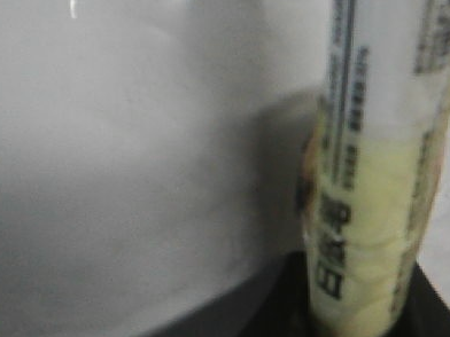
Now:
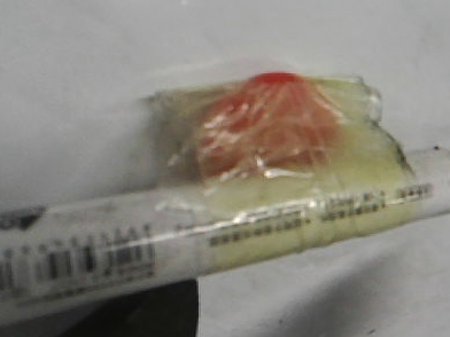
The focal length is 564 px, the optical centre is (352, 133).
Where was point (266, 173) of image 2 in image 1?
moved
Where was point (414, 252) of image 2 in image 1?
out of view
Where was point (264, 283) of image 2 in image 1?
hidden
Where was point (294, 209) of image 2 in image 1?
moved
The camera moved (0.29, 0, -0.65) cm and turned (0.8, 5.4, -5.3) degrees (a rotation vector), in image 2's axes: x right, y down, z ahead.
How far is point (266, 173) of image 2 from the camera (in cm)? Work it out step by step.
Match in image 1: it moved, so can't triangulate
Depth by eye ≈ 10.0 cm
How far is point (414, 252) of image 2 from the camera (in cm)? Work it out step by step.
Match in image 1: out of view, so can't triangulate
Depth by eye ≈ 16.0 cm
